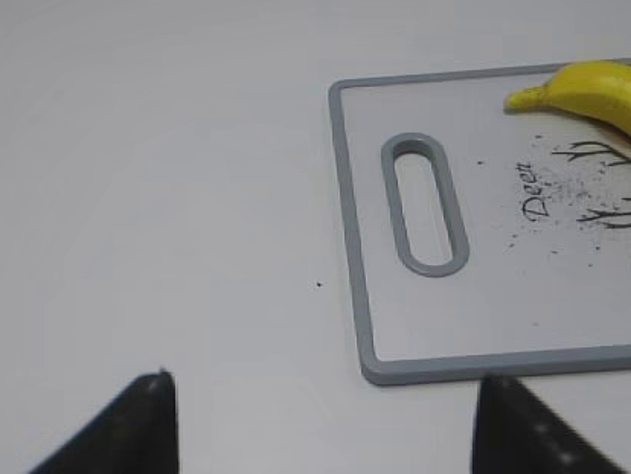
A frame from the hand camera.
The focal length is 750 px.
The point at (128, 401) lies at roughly 11 centimetres from the camera.
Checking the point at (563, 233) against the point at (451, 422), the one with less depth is the point at (451, 422).
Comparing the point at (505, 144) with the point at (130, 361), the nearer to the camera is the point at (130, 361).
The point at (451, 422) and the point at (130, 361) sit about 16 centimetres from each other.
